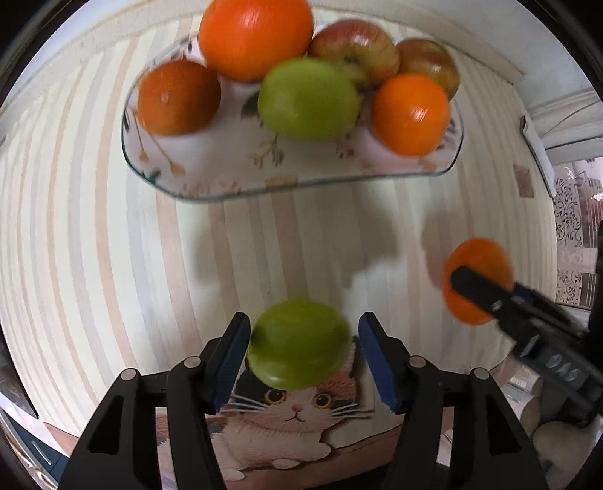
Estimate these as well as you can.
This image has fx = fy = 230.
### Nearer to camera: the green apple at (308, 99), or the spot at pixel (354, 437)? Answer in a sentence.
It looks like the green apple at (308, 99) is nearer.

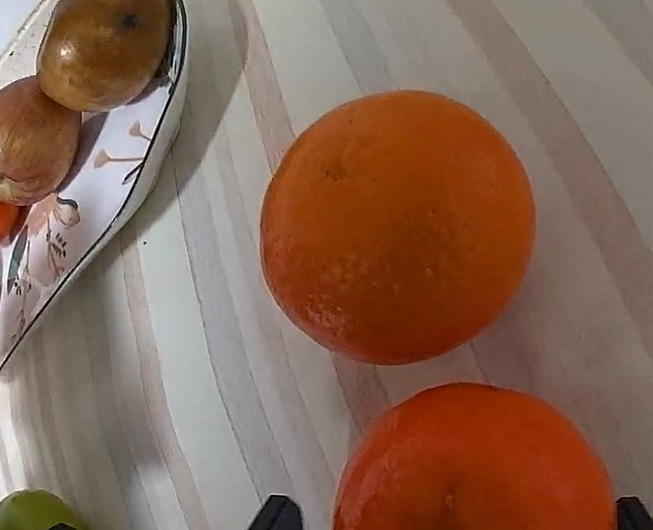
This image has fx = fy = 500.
### Nearer to camera: the spot at pixel (132, 238), or the spot at pixel (351, 171)? Answer in a sentence.
It looks like the spot at pixel (351, 171) is nearer.

